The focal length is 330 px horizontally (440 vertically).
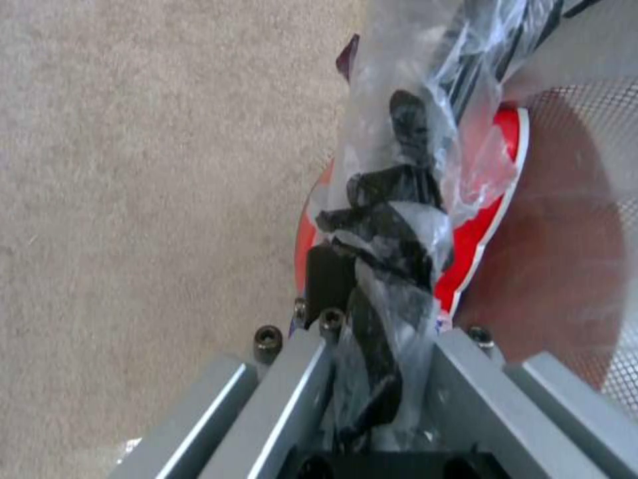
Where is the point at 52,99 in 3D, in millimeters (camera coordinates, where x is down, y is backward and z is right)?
(-123, -381, -314)

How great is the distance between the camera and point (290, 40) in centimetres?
48.7

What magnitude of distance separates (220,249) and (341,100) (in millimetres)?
242

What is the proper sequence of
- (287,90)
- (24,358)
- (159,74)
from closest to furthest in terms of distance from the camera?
(24,358) → (159,74) → (287,90)

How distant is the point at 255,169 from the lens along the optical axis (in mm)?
432

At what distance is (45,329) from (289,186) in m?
0.294

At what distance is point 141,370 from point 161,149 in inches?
7.79

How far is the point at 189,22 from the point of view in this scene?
44.7 cm

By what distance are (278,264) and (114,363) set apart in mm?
197

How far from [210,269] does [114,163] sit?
0.483ft

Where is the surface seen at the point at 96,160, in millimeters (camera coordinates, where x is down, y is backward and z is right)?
(-69, -380, -261)

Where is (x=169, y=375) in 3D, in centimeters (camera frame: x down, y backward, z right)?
(11.4, -36.0, -16.4)

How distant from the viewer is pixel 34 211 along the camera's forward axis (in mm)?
354

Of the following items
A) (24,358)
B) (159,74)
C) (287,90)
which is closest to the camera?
(24,358)

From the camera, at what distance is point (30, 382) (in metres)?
0.326

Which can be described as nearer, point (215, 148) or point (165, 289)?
point (165, 289)

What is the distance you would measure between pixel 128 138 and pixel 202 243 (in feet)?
0.434

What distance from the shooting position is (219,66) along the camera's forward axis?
44.7 cm

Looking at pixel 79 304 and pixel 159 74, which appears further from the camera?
pixel 159 74

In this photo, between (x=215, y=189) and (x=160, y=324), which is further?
(x=215, y=189)

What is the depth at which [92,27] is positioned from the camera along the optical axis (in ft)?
1.346

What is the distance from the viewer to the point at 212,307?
15.16 inches

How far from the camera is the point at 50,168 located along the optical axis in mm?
366
